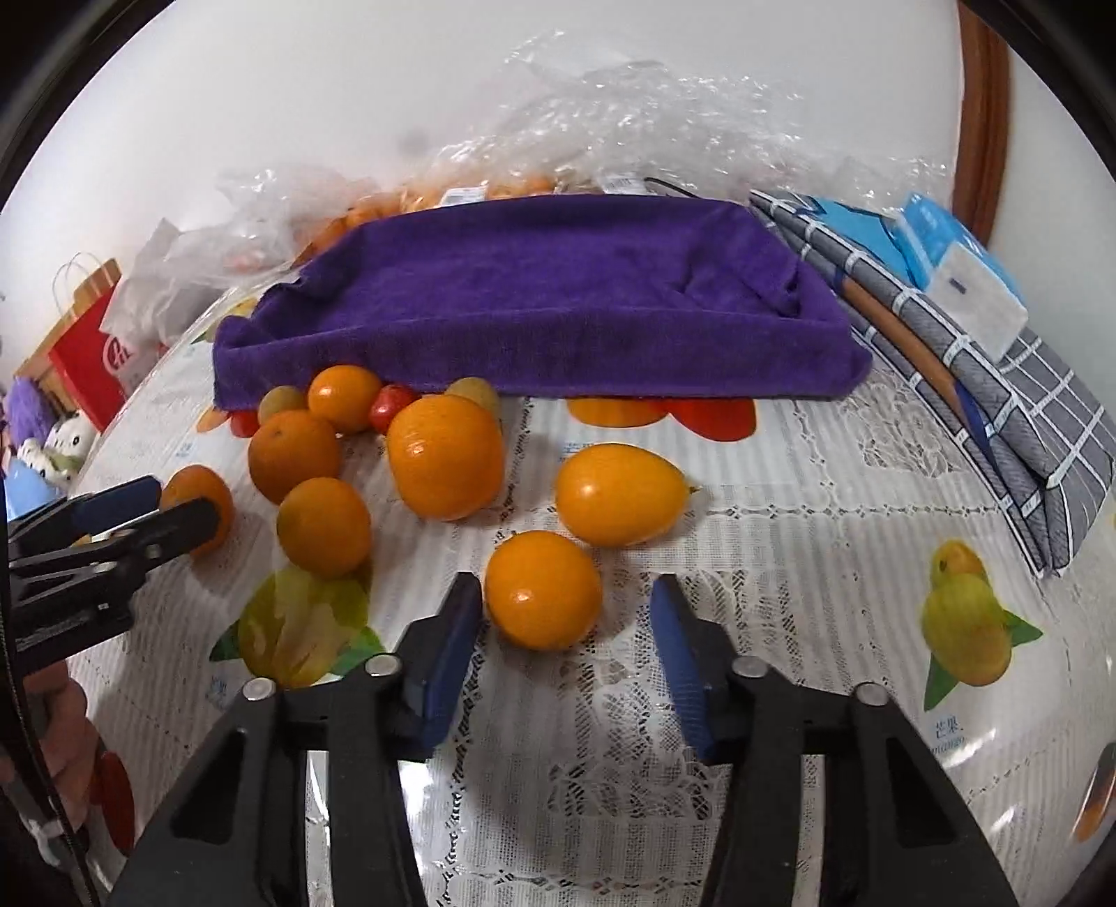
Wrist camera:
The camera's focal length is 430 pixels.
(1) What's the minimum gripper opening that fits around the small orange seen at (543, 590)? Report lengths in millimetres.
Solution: Just about 31 millimetres.
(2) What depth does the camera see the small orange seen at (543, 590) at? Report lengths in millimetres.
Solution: It's about 103 millimetres away.
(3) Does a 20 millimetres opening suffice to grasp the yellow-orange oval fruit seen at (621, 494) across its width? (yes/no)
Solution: No
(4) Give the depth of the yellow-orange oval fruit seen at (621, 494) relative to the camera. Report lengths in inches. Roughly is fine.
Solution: About 5 inches.
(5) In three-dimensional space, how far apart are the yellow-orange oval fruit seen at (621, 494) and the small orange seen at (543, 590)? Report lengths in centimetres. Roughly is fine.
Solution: Best guess: 4 centimetres.
